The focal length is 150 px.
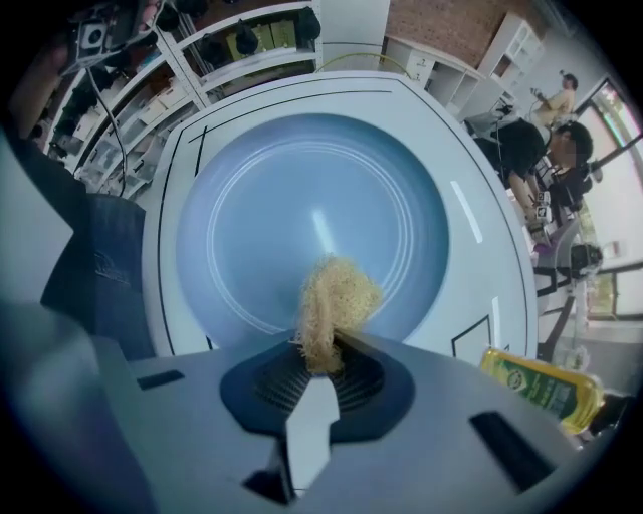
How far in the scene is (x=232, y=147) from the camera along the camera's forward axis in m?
0.137

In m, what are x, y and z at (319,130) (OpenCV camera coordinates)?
(0.000, -0.140, 0.144)

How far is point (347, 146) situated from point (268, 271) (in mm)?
158

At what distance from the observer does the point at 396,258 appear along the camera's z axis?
5.23 inches

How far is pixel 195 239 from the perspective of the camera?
5.33 inches

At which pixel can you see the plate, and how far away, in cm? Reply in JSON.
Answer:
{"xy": [292, 202], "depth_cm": 14.9}

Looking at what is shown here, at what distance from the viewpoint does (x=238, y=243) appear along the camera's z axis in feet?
0.475

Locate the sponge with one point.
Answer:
[334,298]

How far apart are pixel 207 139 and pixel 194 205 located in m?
0.168

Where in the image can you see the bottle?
(543, 389)

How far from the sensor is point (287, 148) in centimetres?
15.4

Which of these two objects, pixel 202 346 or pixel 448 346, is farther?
pixel 202 346

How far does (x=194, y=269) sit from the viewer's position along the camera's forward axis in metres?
0.130

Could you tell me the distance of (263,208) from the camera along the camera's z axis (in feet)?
0.489

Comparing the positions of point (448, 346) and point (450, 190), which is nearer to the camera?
point (448, 346)

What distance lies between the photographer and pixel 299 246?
5.57 inches

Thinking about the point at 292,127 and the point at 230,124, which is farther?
the point at 230,124

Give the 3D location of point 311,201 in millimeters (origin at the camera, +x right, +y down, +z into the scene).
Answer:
(-8, -53, 149)

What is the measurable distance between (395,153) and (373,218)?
73 millimetres

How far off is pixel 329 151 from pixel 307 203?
6.8 cm
